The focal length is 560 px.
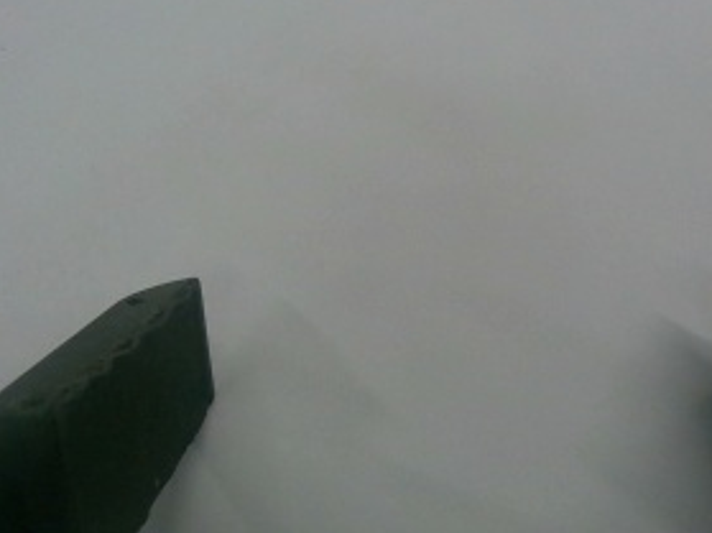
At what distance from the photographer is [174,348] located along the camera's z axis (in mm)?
78

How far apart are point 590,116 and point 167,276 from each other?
0.096 meters

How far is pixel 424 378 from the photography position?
0.315 ft

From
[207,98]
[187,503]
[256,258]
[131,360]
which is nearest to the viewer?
[131,360]

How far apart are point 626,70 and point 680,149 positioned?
0.025m

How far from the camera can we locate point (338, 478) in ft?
0.295

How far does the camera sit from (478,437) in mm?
90

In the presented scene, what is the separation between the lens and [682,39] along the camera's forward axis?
12.8 centimetres

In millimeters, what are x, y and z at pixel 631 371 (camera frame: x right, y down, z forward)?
(48, 18, 92)

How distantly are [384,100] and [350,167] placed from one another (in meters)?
0.020

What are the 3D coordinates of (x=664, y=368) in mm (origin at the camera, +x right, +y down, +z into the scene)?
(54, 18, 91)

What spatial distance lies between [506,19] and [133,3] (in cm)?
9.6

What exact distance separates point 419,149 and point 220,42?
0.194 feet

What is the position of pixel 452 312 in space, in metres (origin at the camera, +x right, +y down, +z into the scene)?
(0.018, 0.008, 0.101)

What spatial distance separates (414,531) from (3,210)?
0.339 ft

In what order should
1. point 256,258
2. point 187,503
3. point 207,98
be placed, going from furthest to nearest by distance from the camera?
point 207,98, point 256,258, point 187,503

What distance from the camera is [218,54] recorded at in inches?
5.45

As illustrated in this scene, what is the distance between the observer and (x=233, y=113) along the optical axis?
0.129 metres

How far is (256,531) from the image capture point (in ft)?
0.287

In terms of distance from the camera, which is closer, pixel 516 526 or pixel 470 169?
pixel 516 526

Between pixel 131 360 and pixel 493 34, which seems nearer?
pixel 131 360

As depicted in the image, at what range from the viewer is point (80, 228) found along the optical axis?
0.118 m

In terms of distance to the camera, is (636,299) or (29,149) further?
(29,149)
